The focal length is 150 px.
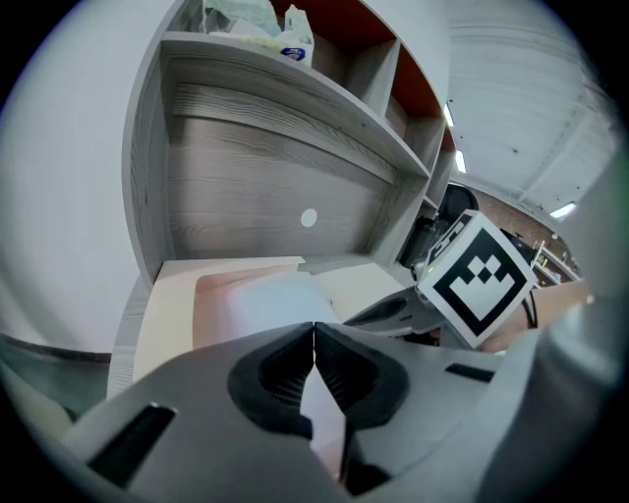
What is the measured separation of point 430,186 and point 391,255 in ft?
1.363

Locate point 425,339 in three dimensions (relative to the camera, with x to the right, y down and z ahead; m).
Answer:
(0.100, 0.080, 0.104)

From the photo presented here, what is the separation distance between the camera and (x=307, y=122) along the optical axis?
234 millimetres

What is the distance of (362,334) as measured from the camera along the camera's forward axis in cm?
8.2

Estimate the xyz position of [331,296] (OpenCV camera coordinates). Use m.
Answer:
(0.037, 0.094, 0.304)

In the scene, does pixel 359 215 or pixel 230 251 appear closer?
pixel 230 251

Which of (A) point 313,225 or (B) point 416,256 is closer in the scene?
(A) point 313,225

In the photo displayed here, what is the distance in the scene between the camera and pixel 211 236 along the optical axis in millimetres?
268

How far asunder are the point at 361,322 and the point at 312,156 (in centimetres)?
32.7

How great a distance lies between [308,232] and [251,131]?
26.8cm

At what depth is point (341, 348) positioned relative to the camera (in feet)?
0.242

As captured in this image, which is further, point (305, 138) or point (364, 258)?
point (364, 258)

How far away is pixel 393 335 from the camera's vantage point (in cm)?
11.0

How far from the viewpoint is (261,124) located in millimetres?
205

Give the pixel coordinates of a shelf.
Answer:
(295,84)

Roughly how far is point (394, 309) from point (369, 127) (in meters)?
0.302

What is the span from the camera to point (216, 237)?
27.5cm

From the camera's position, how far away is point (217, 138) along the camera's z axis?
0.187 metres
